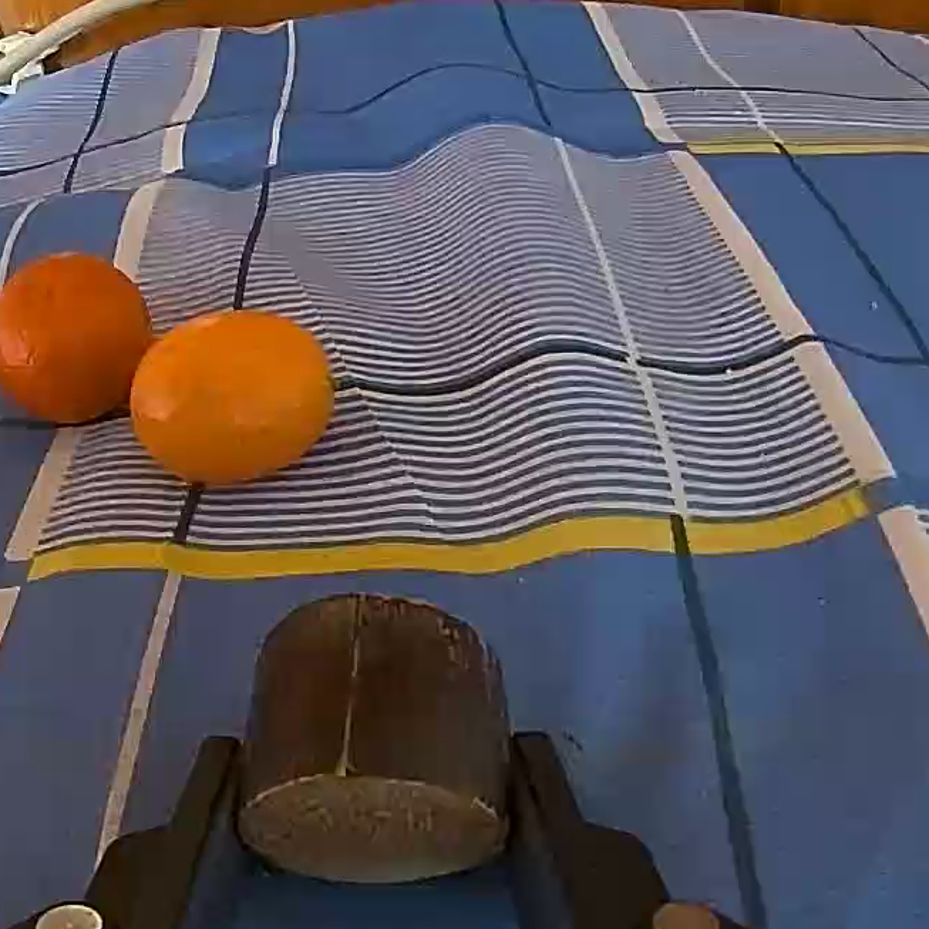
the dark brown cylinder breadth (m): 0.03
